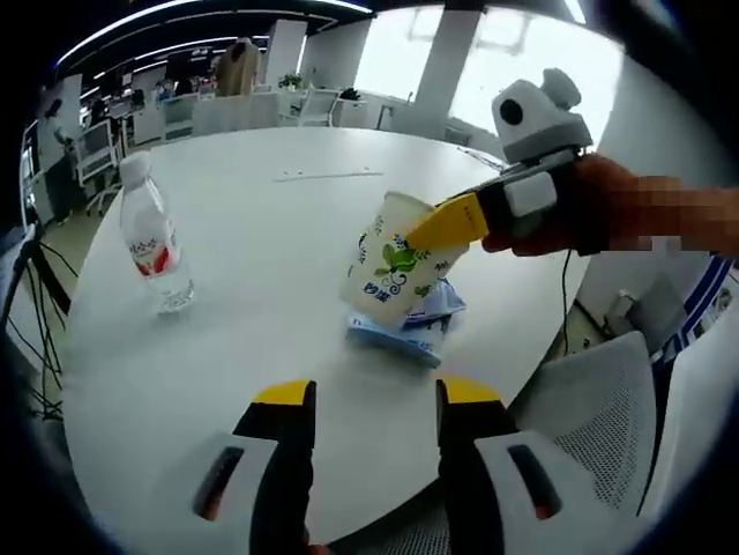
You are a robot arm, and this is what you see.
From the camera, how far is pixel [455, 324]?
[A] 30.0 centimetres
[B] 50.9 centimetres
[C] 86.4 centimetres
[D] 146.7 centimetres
[A]
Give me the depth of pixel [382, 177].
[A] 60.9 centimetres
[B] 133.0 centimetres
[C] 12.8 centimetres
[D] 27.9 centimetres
[A]
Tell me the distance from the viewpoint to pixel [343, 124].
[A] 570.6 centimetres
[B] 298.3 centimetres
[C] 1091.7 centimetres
[B]
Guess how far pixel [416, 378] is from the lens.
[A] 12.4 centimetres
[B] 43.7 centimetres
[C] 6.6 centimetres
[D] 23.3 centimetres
[D]
